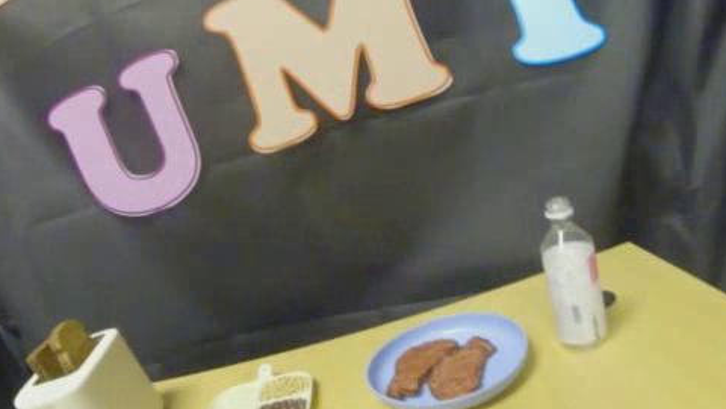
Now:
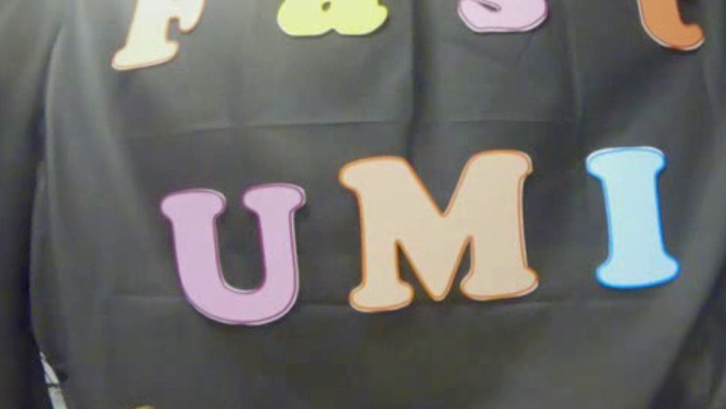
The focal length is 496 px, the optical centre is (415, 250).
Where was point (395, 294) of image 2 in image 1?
[297, 124]
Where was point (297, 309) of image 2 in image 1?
[205, 175]
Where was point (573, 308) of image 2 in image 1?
[501, 95]
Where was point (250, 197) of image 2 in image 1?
[125, 78]
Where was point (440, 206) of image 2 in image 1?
[320, 23]
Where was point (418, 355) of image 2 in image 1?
[345, 188]
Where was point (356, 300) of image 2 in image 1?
[257, 142]
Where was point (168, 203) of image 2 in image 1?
[54, 116]
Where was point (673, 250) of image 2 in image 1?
[593, 16]
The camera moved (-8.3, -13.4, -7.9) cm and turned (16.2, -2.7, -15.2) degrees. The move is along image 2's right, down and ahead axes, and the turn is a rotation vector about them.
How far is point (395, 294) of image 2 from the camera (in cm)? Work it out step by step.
Same point in image 1: (297, 124)
Lens distortion: too large to triangulate
Depth ≈ 92.7 cm
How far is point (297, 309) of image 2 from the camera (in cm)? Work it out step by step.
Same point in image 1: (205, 175)
Lens distortion: too large to triangulate
Depth ≈ 92.8 cm
